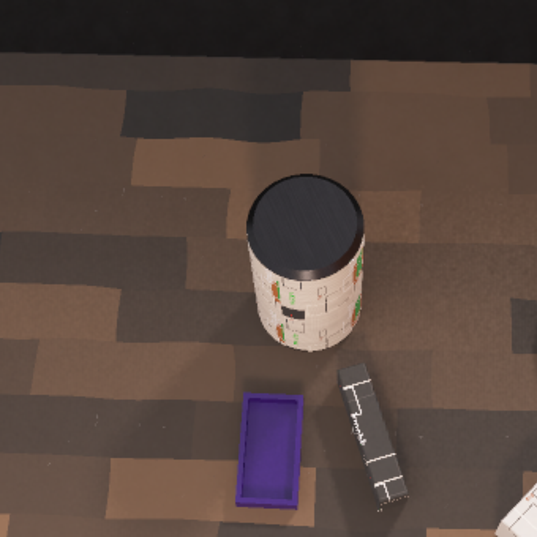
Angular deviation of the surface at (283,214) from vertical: 90 degrees
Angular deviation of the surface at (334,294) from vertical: 0 degrees
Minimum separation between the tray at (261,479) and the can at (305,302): 31 millimeters
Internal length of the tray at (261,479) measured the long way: 61 millimeters
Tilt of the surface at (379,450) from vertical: 90 degrees
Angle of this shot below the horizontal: 66 degrees
